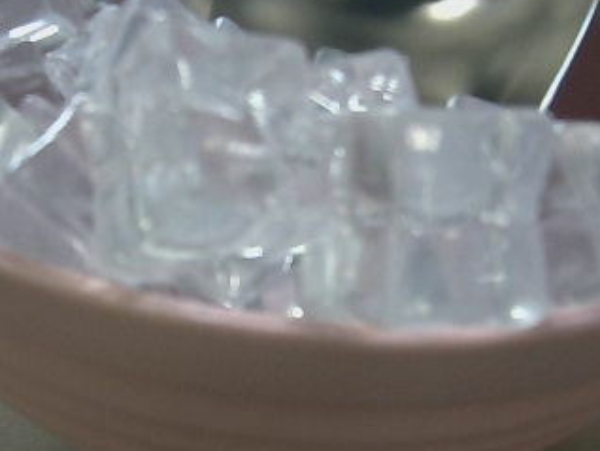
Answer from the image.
From where this photo was taken, how far away is the surface at (255, 317) in inches? Return JSON.
Answer: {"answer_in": 4.1}
How much farther off is the surface at (163, 450) than the surface at (325, 310) in inches? Return JSON.
Answer: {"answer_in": 0.9}
How far is the surface at (133, 344) from me, looking through this camera in inches? Return JSON.
Answer: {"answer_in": 4.3}
Is the distance from the camera to the surface at (0, 421) smaller than the distance from the camera to the surface at (199, 370)? Return JSON.
Answer: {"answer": false}
How far do you reckon the surface at (393, 389) is from the surface at (163, 450) in inches? Return JSON.
Answer: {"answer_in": 1.6}
From where this photo was taken, how far away is the surface at (393, 389) in inches? Return JSON.
Answer: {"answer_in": 4.4}
Measure the straight-line distance from the surface at (325, 310) to the surface at (0, 421). Answer in inches. Return JSON.
Answer: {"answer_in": 5.7}
